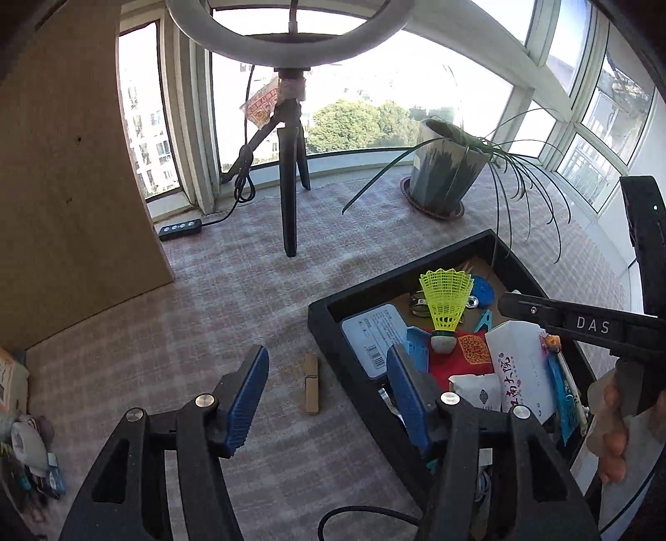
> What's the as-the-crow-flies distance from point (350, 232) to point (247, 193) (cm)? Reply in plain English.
roughly 18.1 cm
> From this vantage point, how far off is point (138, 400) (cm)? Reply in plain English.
Point (138, 400) sits about 20.2 cm away.
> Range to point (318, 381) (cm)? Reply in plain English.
It's 24.6 cm away.
